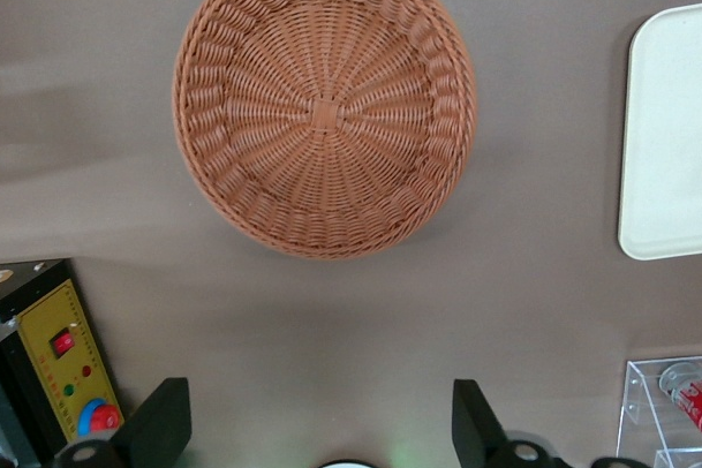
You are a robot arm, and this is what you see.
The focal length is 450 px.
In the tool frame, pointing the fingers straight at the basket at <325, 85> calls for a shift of 19 millimeters left and 161 millimeters up.
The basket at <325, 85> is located 362 millimeters from the end effector's fingertips.
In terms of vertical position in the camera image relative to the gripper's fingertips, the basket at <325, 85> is further up.
